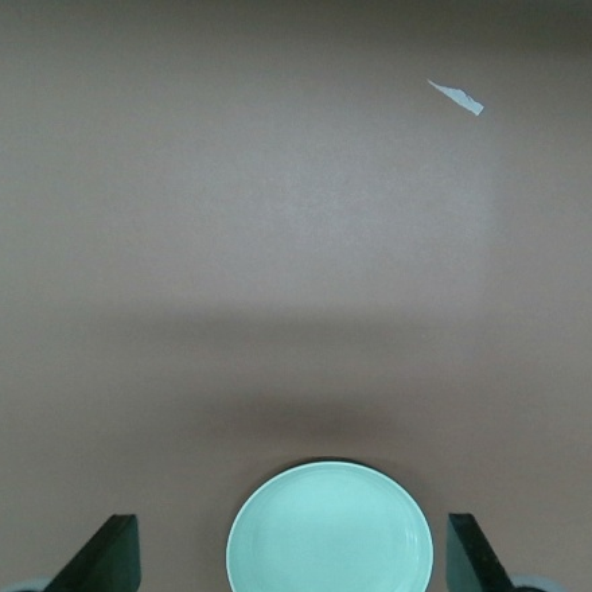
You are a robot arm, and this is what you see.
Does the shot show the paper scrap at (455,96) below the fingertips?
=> No
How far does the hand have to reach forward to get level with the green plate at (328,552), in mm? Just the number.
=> 338
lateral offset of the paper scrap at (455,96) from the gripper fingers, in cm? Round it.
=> 12 right
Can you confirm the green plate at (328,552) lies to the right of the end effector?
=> Yes
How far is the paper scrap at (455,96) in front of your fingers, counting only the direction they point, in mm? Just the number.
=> 323
